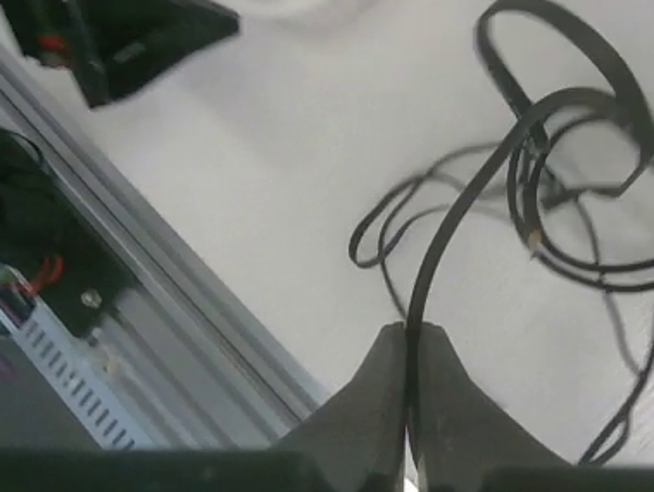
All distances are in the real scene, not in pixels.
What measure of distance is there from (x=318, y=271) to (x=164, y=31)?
0.724 ft

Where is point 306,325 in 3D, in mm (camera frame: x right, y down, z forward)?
(-14, 59, 502)

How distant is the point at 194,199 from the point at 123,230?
6.8 centimetres

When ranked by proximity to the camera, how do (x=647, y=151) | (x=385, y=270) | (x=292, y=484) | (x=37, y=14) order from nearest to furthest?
(x=292, y=484) < (x=37, y=14) < (x=647, y=151) < (x=385, y=270)

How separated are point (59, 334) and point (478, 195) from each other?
1.185 feet

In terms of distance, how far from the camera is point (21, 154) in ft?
1.929

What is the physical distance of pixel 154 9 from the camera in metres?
0.317

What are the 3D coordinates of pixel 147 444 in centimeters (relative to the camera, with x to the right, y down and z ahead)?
(-13.9, 15.5, 54.2)

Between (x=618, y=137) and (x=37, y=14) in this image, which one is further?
(x=618, y=137)

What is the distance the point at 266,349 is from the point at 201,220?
115 millimetres

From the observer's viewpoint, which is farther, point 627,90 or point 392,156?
point 392,156

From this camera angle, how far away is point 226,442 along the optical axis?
0.516 m

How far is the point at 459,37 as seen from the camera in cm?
47.9

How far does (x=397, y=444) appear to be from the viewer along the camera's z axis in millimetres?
83

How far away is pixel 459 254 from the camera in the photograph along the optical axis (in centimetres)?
46.4

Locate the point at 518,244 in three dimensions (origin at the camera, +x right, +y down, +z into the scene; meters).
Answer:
(0.131, -0.001, 0.449)

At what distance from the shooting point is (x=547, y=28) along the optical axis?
457 mm

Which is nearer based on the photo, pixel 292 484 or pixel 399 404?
pixel 292 484

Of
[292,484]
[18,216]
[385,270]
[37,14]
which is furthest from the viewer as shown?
[18,216]

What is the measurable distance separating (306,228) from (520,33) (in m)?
0.208

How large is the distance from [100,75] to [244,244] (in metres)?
0.228

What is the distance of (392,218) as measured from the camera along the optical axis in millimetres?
484

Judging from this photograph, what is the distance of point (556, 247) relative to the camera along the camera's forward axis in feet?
1.441
